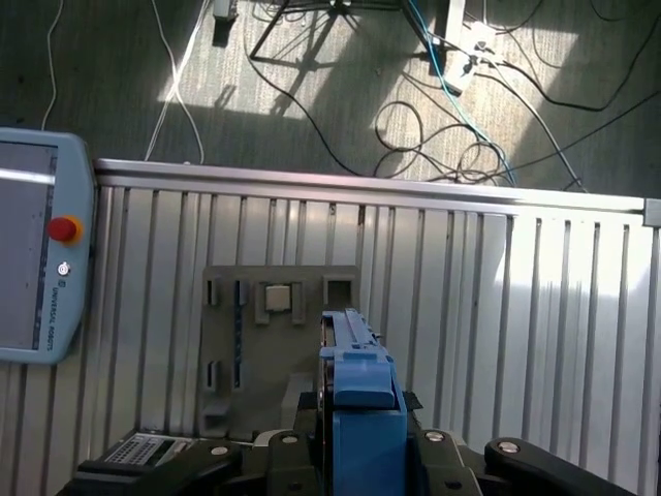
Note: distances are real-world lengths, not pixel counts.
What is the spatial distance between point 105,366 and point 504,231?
0.567 metres

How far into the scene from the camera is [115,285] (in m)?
0.550

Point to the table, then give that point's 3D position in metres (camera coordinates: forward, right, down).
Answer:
(537, 311), at (0.549, 0.283, 0.079)

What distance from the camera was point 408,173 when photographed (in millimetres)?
1404

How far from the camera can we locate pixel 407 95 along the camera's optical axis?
1.406 m

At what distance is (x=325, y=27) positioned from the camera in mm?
1407

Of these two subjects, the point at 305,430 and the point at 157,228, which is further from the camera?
the point at 157,228

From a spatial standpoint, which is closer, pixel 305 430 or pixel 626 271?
pixel 305 430

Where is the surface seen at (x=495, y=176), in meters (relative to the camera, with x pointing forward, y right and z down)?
(1.408, 0.576, -0.264)

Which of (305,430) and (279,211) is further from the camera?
(279,211)

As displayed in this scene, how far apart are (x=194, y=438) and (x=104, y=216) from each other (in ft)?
1.054

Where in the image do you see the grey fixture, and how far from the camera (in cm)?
(241, 357), 53.0 cm

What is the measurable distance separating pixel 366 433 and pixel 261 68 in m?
1.483

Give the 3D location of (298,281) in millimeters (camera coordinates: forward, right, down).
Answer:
(533, -38, 37)

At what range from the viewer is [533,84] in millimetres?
1412

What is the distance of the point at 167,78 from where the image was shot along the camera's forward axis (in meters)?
1.410

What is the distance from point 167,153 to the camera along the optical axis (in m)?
1.404

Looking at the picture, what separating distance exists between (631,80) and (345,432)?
1.793m

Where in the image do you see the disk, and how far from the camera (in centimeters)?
(358, 398), 11.9 centimeters

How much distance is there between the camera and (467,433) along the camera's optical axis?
544mm
